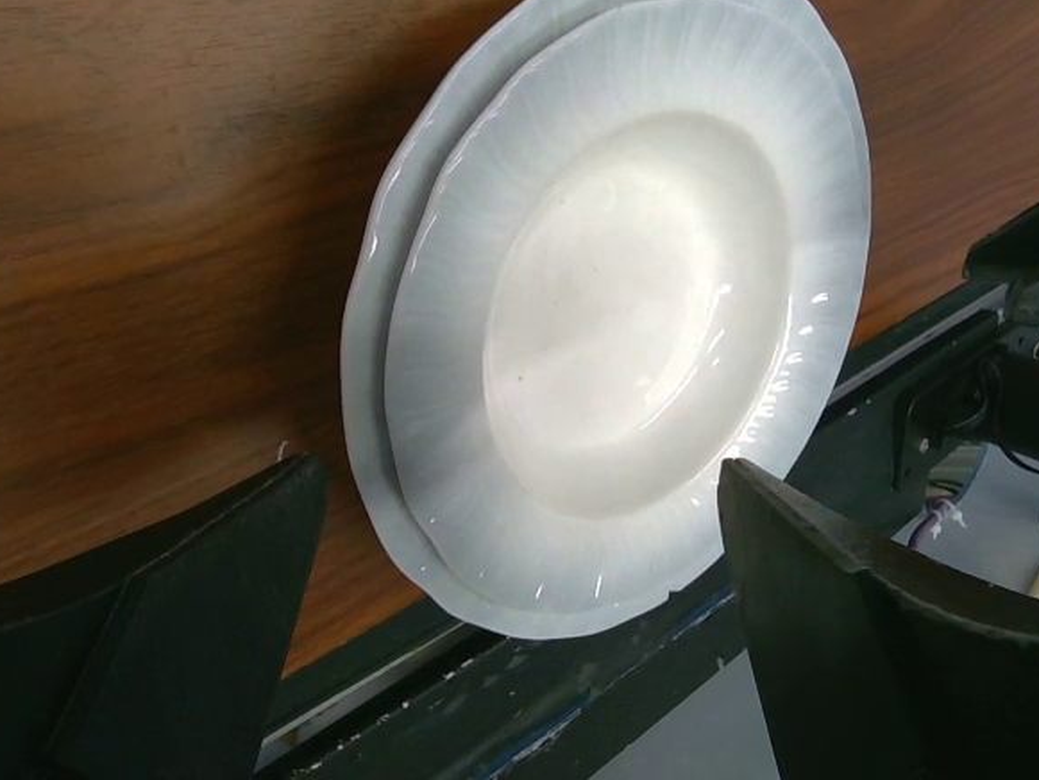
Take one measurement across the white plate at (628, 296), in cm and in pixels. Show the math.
Actual size ~ 17.3 cm
Edges: (517, 605), (736, 4)
Size in pixels = sqrt((736 - 517)**2 + (605 - 4)**2) = 640 px
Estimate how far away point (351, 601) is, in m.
0.221
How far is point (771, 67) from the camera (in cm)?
19.4
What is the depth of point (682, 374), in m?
0.249
